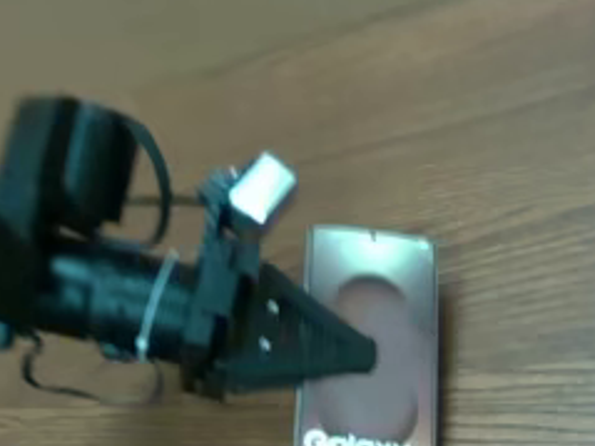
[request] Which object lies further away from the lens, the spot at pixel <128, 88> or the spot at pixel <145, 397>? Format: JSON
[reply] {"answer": "spot at pixel <128, 88>"}
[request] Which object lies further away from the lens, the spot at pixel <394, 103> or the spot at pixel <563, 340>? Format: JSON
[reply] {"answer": "spot at pixel <394, 103>"}
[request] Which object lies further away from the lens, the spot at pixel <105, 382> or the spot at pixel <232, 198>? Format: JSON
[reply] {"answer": "spot at pixel <105, 382>"}
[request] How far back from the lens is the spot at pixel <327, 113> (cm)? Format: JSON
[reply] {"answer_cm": 70.3}
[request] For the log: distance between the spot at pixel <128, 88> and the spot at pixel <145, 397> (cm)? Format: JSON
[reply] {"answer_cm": 40.2}
